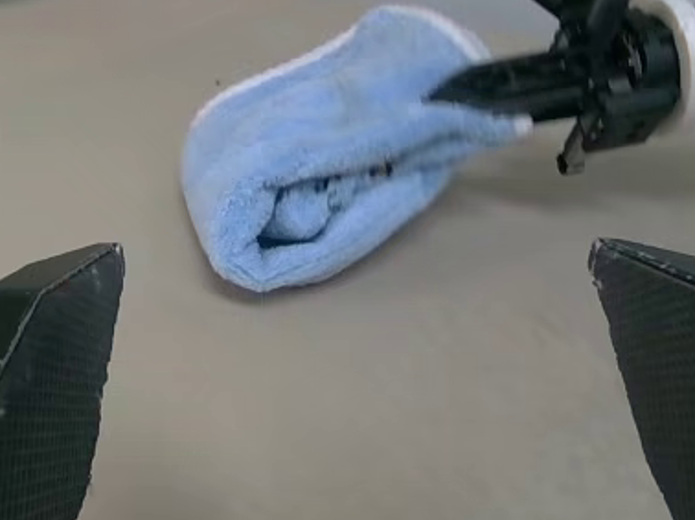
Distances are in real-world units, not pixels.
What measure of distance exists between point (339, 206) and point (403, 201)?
0.097 feet

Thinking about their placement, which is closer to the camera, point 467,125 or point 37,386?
point 37,386

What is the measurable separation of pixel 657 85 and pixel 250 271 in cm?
19.1

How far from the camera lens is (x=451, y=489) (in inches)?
8.77

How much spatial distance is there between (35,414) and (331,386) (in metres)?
0.188

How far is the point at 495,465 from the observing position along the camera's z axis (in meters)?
0.233

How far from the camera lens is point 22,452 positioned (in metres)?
0.067

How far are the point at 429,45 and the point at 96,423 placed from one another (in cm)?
27.6

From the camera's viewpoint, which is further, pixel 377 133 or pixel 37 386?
pixel 377 133

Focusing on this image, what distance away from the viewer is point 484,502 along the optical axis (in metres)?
0.221

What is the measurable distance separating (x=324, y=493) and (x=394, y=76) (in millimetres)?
185

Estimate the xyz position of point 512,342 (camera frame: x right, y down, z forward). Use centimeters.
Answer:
(6.3, 3.1, 28.6)

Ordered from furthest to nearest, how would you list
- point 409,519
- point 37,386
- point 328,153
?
point 328,153 > point 409,519 > point 37,386

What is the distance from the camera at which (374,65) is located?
330 millimetres

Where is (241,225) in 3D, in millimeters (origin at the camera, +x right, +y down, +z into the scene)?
(-41, -14, 279)

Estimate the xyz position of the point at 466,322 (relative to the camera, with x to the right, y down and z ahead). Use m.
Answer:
(0.046, 0.024, 0.295)

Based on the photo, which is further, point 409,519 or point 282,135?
point 282,135

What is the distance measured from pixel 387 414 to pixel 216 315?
80mm

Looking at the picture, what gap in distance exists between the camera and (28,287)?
0.075 meters

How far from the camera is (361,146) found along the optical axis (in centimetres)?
29.9

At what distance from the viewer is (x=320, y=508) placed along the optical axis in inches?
8.28

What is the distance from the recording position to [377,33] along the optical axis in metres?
0.344

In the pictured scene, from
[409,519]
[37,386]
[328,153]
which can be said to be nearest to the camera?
[37,386]
